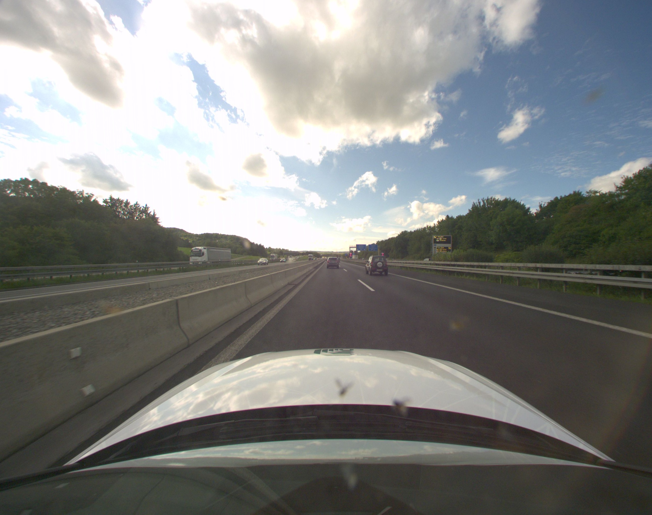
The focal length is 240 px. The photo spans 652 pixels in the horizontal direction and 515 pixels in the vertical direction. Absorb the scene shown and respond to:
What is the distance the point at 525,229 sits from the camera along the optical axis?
38719 millimetres

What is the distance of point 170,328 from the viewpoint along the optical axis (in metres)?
4.21

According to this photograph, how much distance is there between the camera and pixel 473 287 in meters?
12.1

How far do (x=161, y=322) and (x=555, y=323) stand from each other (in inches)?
311

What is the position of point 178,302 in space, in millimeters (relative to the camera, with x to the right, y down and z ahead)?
(-2798, 851, 4484)

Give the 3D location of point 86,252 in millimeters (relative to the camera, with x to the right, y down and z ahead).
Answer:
(-48588, -673, 48498)

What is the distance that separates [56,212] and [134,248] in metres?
23.4

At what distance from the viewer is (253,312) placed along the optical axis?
7276mm

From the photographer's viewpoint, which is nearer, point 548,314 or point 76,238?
point 548,314

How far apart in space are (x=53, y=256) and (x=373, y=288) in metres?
45.6

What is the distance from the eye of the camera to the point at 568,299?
8.20 meters

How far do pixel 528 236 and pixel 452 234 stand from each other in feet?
89.9

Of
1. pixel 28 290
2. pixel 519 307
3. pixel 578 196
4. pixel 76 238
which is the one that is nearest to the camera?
pixel 519 307

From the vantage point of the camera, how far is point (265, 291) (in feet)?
32.7

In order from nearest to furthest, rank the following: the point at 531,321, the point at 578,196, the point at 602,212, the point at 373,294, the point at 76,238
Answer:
the point at 531,321 < the point at 373,294 < the point at 602,212 < the point at 578,196 < the point at 76,238

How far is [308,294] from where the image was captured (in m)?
10.7

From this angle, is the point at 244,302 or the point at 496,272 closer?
the point at 244,302

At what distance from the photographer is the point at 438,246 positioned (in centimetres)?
6298

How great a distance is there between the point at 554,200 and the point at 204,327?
2421 inches

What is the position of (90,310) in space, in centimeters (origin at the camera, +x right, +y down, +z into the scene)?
(-440, 99, 448)

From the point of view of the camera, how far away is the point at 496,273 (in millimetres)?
14757

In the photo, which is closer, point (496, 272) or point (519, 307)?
point (519, 307)

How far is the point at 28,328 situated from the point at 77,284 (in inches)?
842
